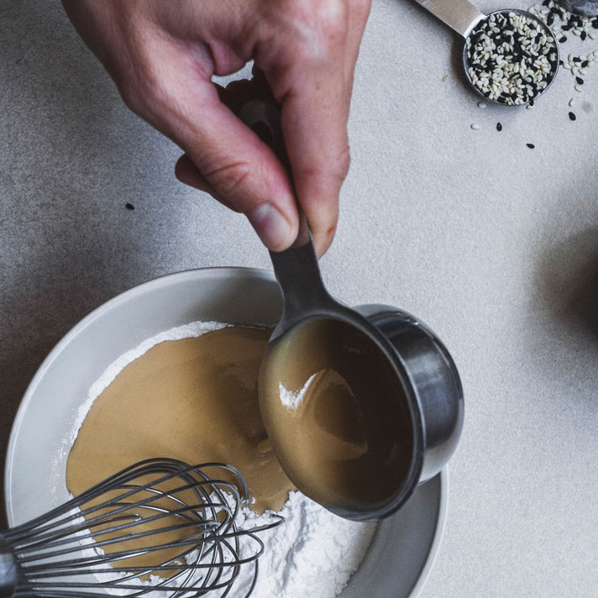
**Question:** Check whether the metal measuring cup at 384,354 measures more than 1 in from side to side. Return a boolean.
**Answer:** True

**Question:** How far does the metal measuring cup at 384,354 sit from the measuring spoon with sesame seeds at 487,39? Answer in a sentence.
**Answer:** Between the measuring spoon with sesame seeds at 487,39 and the metal measuring cup at 384,354, the distance is 5.8 in.

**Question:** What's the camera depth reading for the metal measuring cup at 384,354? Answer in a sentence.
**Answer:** In this image, the depth of the metal measuring cup at 384,354 is roughly 14.0 in.

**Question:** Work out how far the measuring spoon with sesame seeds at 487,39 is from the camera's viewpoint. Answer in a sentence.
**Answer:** The measuring spoon with sesame seeds at 487,39 appears at a camera distance of 17.0 in.

